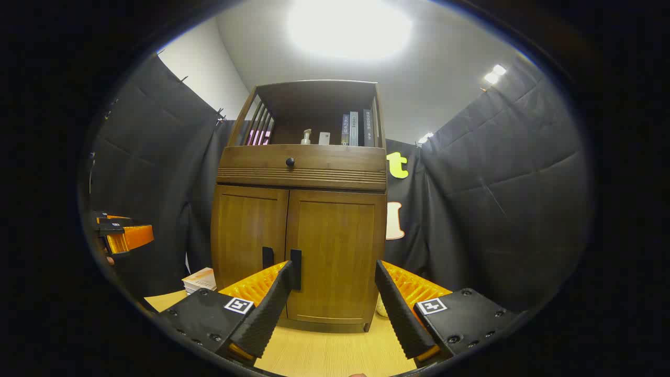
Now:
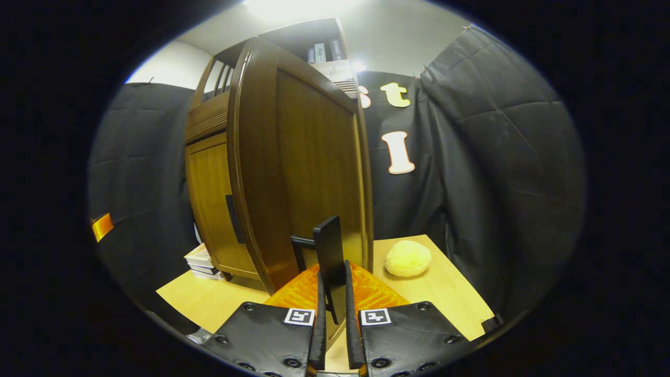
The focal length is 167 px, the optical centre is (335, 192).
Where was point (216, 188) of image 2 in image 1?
[247, 235]
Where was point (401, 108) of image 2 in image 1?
[400, 179]
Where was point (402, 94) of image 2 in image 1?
[402, 165]
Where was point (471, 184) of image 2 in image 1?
[452, 249]
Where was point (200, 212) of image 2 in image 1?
[219, 249]
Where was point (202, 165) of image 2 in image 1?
[234, 210]
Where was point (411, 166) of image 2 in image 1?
[401, 233]
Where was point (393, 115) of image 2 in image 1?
[393, 185]
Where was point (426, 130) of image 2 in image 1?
[418, 201]
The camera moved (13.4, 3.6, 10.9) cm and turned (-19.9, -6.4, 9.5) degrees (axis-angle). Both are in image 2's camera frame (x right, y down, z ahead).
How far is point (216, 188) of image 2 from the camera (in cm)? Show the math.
In image 1: (247, 235)
Lens distortion: too large to triangulate
Depth by eye: about 37.9 cm
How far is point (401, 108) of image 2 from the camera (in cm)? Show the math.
In image 1: (400, 179)
Lens distortion: too large to triangulate
Depth by eye: about 102.1 cm
